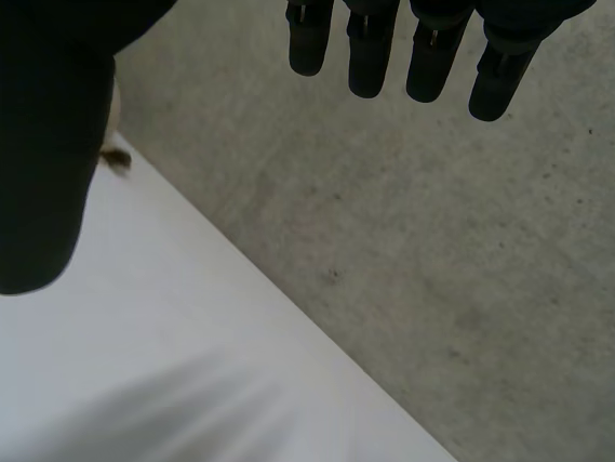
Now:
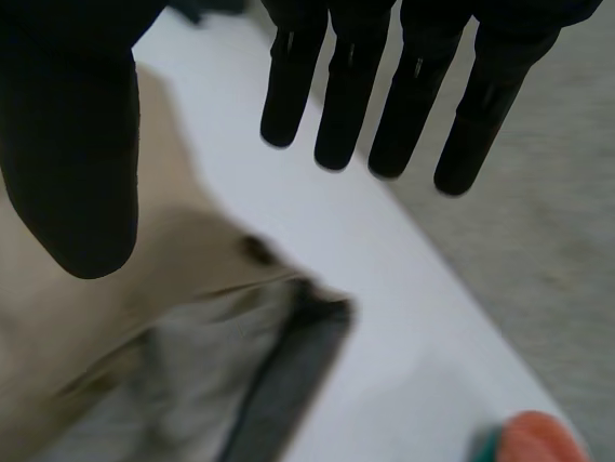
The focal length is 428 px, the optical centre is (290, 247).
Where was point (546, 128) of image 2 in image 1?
[416, 208]
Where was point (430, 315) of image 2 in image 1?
[348, 407]
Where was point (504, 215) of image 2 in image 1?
[397, 296]
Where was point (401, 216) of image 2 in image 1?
[296, 312]
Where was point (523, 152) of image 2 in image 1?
[401, 231]
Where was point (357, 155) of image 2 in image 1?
[241, 254]
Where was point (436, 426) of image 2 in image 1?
out of view
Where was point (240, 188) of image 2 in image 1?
[105, 268]
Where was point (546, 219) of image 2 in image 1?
[436, 292]
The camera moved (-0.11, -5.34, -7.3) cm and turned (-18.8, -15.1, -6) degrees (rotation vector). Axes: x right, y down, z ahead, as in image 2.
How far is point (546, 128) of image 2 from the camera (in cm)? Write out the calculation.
Match in image 1: (416, 208)
Lens distortion: small
Without the rotation = (416, 208) rotated by (18.8, 15.1, 6) degrees = (585, 64)
Parallax in y = 64 - 128 = -64 px
Pixels from centre = 64 - 247 = -183 px
Depth = (focal length · move down - pixels from centre · move ahead) / parallax = (428 · (-5.34) - (-183) · (-7.3)) / (-64) = (-2285.52 - 1335.9) / (-64) = -3621.42 / (-64) = 56.6 cm
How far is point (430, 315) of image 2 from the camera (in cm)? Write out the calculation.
Match in image 1: (348, 407)
Lens distortion: small
Without the rotation = (348, 407) rotated by (18.8, 15.1, 6) degrees = (452, 276)
Parallax in y = 276 - 315 = -39 px
Pixels from centre = 276 - 247 = 29 px
Depth = (focal length · move down - pixels from centre · move ahead) / parallax = (428 · (-5.34) - 29 · (-7.3)) / (-39) = (-2285.52 - (-211.7)) / (-39) = -2073.82 / (-39) = 53.2 cm
